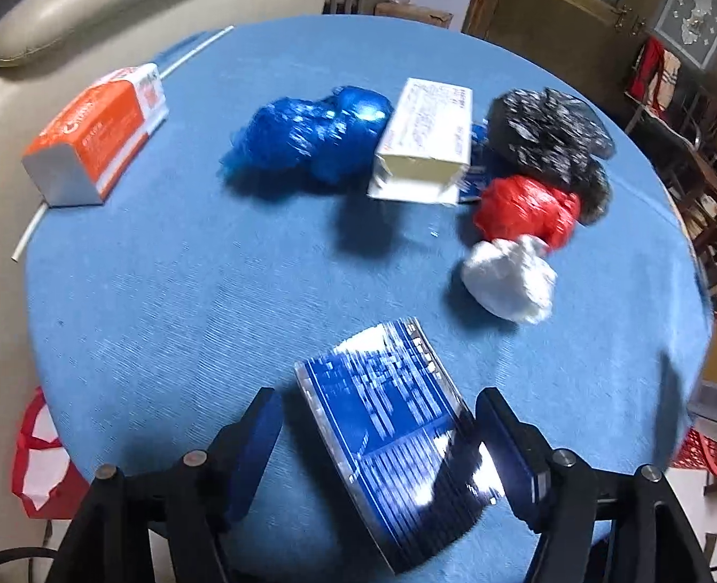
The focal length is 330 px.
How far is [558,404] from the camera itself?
142mm

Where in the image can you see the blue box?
[394, 449]

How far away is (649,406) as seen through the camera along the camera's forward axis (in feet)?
0.457

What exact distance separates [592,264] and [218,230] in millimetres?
250

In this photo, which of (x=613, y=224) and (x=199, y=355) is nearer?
(x=199, y=355)

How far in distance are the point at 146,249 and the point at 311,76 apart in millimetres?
238

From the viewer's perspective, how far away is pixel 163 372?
0.464 ft

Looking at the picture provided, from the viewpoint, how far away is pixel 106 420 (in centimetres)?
12.6

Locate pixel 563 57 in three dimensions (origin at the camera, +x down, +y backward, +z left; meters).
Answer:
(-1.909, -1.735, -1.592)

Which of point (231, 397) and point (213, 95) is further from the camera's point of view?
point (213, 95)

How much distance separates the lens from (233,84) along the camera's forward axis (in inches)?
10.83

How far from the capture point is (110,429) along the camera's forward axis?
12.4 centimetres

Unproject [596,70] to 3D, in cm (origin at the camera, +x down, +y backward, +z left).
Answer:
(-182.2, -165.1, -186.4)

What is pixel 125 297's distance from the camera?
159mm

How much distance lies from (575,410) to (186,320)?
21.4cm

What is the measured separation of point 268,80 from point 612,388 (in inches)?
15.31

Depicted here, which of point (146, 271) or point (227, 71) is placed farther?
point (227, 71)

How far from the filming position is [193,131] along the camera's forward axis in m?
0.233
